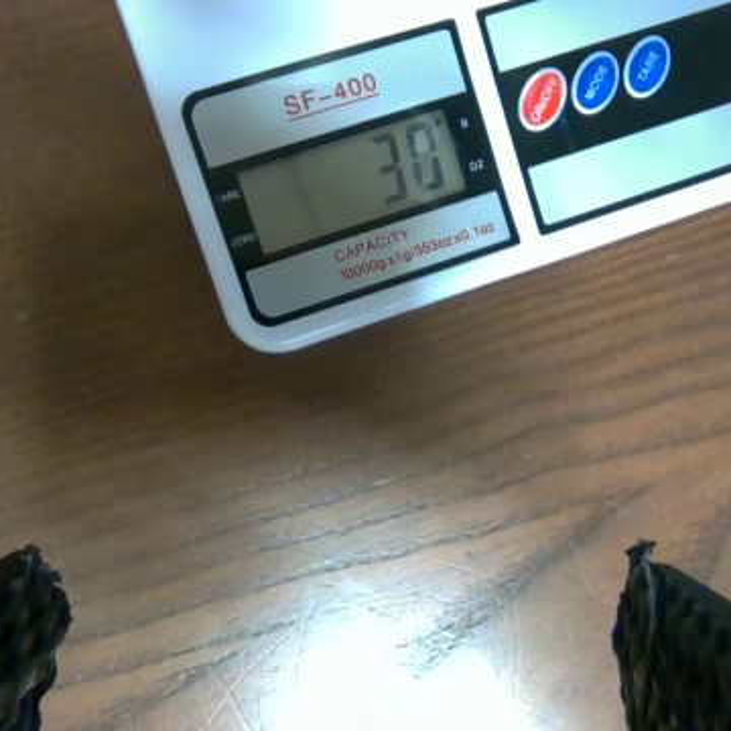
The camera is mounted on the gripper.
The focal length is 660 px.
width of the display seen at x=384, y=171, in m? Around 0.019 m
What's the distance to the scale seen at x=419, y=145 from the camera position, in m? Around 0.157 m
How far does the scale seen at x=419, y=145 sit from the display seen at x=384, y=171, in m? Around 0.011 m
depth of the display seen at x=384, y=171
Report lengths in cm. Around 15.6 cm
